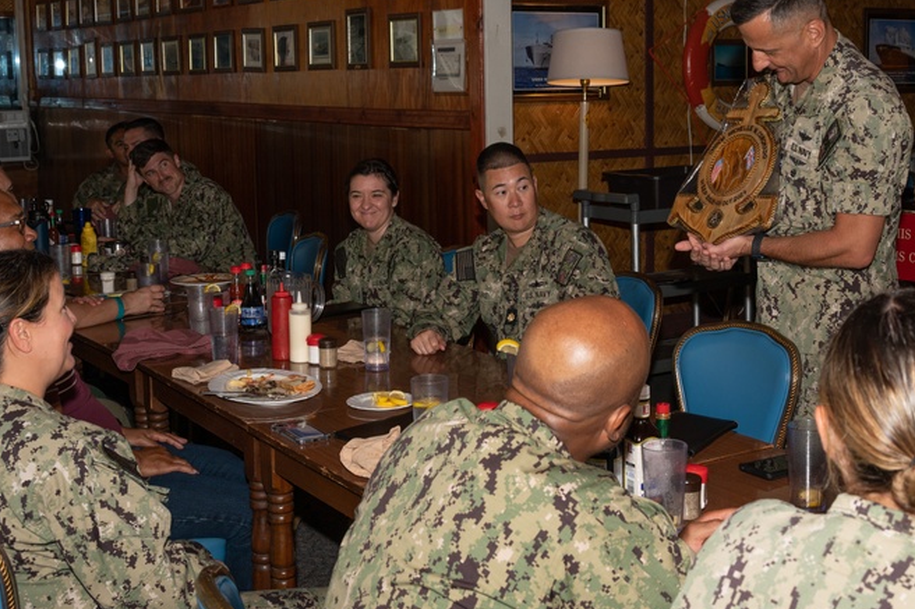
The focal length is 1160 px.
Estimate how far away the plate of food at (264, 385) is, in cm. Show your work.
Opposite edges: (207, 388), (321, 388)
Actual size ≈ 33.2 cm
Apparent size = 321 - 207 = 114 px
Distance = focal length * actual size / apparent size = 1160 * 33.2 / 114 = 337.8 cm
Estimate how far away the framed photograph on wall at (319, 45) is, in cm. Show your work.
Opposite edges: (321, 21), (321, 69)
Actual size ≈ 33.3 cm
Apparent size = 69 - 21 = 48 px
Distance = focal length * actual size / apparent size = 1160 * 33.3 / 48 = 804.8 cm
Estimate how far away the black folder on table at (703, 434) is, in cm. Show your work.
Opposite edges: (671, 416), (736, 428)
Actual size ≈ 16.4 cm
Apparent size = sqrt((736 - 671)^2 + (428 - 416)^2) = 66 px
Distance = focal length * actual size / apparent size = 1160 * 16.4 / 66 = 288.2 cm
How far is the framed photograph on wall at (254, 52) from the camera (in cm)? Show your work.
Opposite edges: (252, 28), (253, 71)
Actual size ≈ 33.6 cm
Apparent size = sqrt((253 - 252)^2 + (71 - 28)^2) = 43 px
Distance = focal length * actual size / apparent size = 1160 * 33.6 / 43 = 906.4 cm
